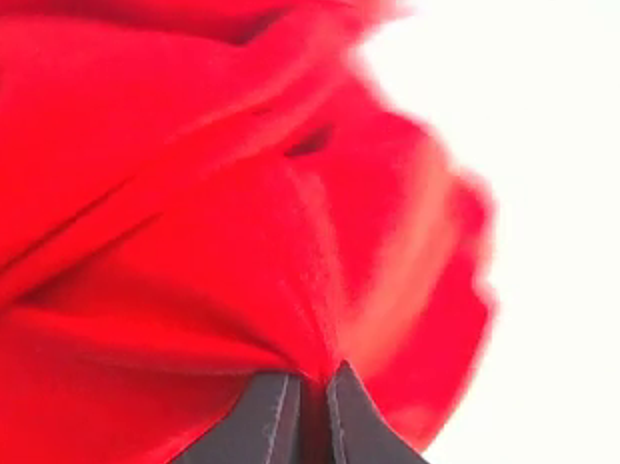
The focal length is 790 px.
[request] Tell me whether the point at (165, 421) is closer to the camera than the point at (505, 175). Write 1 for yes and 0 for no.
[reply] 1
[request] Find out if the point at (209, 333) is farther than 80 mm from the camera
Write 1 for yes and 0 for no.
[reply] 1
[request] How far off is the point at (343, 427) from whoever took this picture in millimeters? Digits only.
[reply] 101
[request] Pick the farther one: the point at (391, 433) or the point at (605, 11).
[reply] point at (605, 11)
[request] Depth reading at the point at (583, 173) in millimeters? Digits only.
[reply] 467
